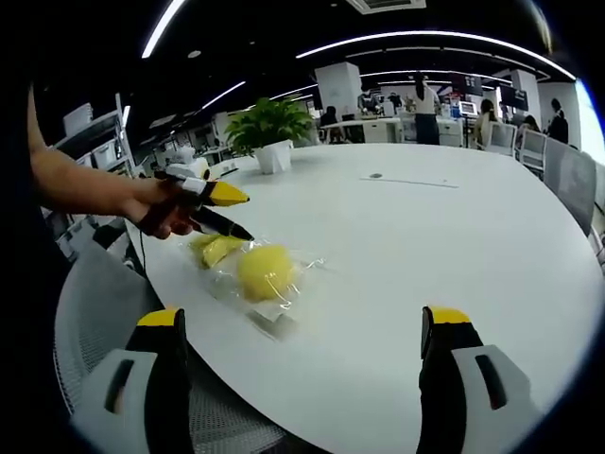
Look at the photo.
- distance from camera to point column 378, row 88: 515.7 cm.
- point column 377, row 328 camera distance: 18.2 cm.
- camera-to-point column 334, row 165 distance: 73.7 cm.
